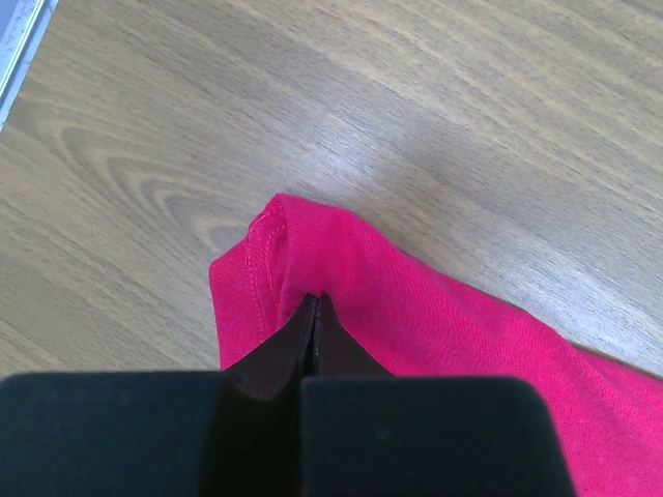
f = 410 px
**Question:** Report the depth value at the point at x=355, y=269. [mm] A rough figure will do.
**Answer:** 148mm

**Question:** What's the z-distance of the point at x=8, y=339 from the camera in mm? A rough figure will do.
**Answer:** 178mm

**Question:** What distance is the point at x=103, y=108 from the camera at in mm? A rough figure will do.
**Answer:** 159mm

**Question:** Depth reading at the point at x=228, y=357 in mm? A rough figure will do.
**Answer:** 162mm

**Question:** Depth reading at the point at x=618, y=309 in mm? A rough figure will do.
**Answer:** 145mm

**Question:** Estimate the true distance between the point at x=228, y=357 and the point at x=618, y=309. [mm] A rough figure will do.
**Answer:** 148mm

